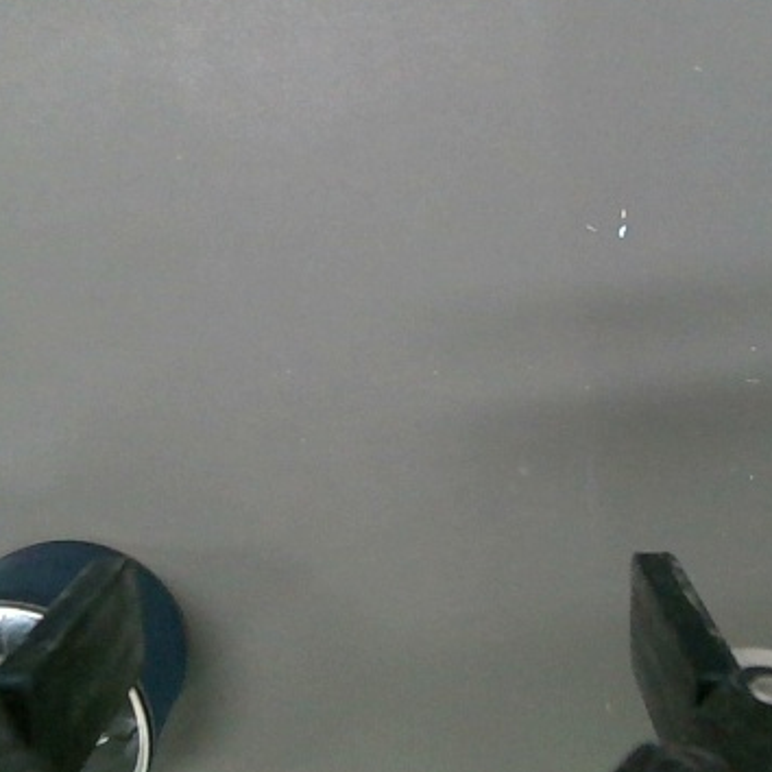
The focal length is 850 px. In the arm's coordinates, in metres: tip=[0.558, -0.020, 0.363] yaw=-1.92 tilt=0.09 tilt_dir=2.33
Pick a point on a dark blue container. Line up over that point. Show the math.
Dark blue container: at (162, 620)
Where the gripper would land: (447, 292)
Gap right in the picture ≈ -0.190 m
Gap up in the picture ≈ -0.212 m
Picture right, in the arm's axes = (cos(yaw), sin(yaw)) = (cos(-1.92), sin(-1.92)) = (-0.342, -0.940)
Picture up, in the arm's axes = (-sin(yaw), cos(yaw)) = (0.940, -0.342)
Move = gap right × picture right + gap up × picture up = -0.190 × (-0.342, -0.940) + (-0.212) × (0.940, -0.342) = (-0.134, 0.251) m
Goal = tip + move = (0.558, -0.020) + (-0.134, 0.251) = (0.424, 0.231) m
Distance to move = √((-0.134)² + 0.251²) = 0.285 m
Lined up to begin with (within 0.02 m)? 0.285 ≥ 0.02, so no
